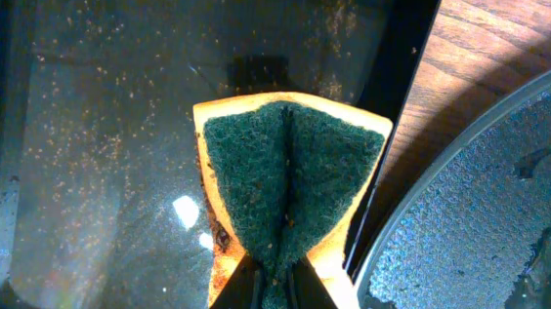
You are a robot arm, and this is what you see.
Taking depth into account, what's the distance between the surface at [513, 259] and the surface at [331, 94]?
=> Around 154 mm.
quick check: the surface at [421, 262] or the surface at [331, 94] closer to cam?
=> The surface at [331, 94].
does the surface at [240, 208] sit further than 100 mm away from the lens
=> No.
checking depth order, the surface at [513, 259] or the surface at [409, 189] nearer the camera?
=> The surface at [409, 189].
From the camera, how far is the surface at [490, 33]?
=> Around 164 mm.
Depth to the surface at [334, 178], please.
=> Around 86 mm.
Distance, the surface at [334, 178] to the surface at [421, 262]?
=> Around 137 mm.
